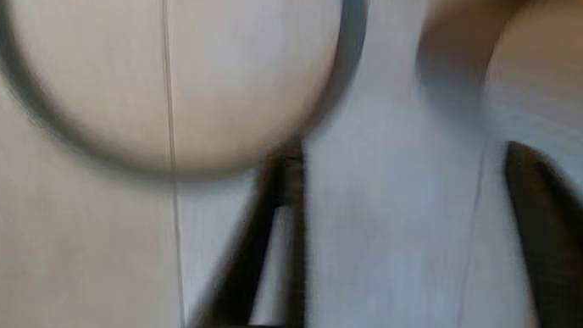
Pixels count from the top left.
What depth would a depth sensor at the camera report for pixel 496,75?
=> 376mm
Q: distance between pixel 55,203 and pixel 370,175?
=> 263mm
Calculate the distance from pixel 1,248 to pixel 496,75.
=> 370mm
